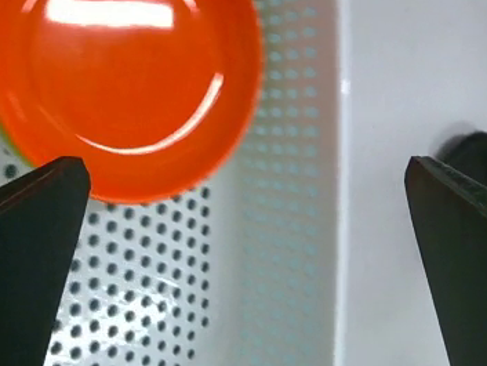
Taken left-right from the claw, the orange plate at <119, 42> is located 66 mm to the left.
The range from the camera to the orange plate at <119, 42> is 267 mm.
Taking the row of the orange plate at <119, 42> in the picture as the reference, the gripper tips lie below it.
